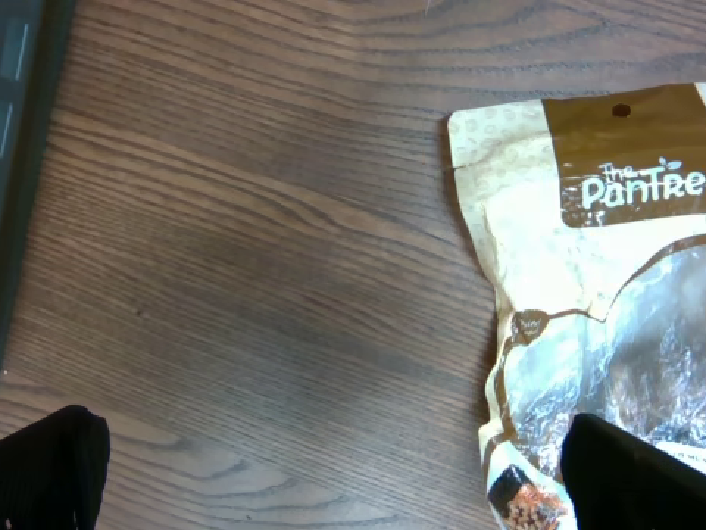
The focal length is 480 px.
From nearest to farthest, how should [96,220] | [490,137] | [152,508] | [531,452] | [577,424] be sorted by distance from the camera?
[577,424], [490,137], [531,452], [96,220], [152,508]

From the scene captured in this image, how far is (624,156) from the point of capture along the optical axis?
0.695ft

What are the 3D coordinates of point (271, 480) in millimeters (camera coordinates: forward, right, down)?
(281, -49, 128)

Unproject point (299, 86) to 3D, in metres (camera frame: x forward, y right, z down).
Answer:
(0.248, -0.028, -0.093)

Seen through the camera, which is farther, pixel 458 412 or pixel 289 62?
pixel 458 412

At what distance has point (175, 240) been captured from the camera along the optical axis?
0.866 ft

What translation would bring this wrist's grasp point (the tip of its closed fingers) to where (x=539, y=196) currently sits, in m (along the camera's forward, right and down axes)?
(0.123, 0.089, -0.065)

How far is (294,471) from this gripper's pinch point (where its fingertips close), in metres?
0.206

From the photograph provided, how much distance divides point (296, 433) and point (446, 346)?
100 mm

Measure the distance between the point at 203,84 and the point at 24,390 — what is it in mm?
216

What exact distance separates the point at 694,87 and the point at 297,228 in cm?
20.0

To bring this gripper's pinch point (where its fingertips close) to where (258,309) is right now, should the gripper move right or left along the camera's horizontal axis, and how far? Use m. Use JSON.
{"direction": "left", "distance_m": 0.048}

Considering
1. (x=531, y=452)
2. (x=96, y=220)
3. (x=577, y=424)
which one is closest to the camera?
(x=577, y=424)

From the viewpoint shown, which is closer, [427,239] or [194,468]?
[427,239]

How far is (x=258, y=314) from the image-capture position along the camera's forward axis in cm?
26.7

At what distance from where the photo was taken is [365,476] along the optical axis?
27.7cm

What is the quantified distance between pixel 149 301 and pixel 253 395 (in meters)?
0.081

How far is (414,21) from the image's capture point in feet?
0.791

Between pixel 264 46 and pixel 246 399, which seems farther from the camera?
pixel 246 399

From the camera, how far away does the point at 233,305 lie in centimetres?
26.7

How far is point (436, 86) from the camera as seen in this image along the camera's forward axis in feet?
0.802

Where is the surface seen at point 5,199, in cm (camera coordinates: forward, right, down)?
(22.9, -17.4, -3.3)

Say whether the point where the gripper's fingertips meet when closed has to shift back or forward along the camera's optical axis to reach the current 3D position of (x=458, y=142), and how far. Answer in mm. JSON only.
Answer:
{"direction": "forward", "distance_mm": 127}

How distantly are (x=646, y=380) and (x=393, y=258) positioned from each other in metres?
0.132

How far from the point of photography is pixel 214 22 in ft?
0.809

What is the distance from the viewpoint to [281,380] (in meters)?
0.272
